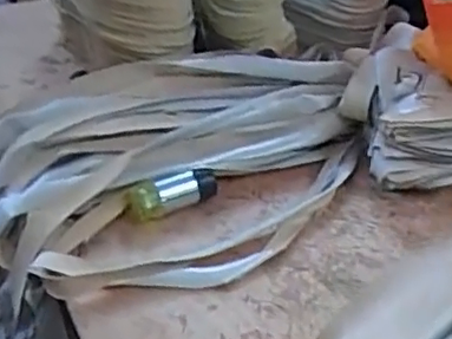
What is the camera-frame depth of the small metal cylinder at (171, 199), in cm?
64.2
